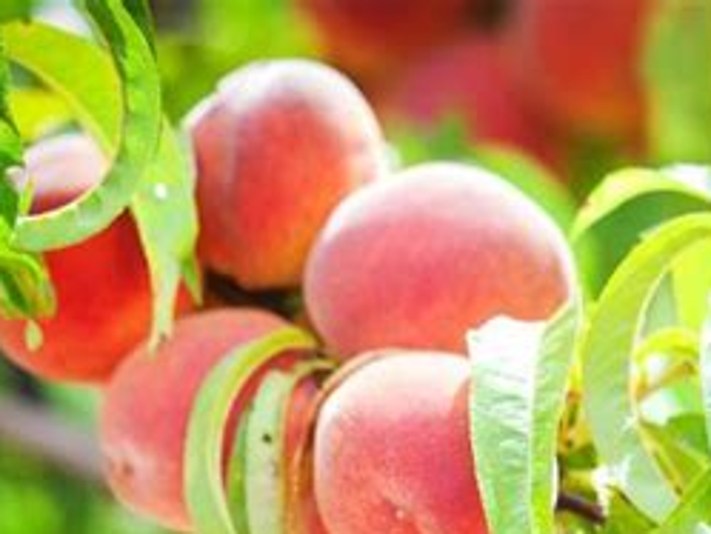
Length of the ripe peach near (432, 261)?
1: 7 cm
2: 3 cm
1
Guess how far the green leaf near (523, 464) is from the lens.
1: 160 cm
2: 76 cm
2
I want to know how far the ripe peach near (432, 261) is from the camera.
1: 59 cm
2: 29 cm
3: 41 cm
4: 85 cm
4
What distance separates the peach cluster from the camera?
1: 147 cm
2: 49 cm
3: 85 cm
3
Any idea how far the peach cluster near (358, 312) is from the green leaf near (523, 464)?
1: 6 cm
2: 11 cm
2
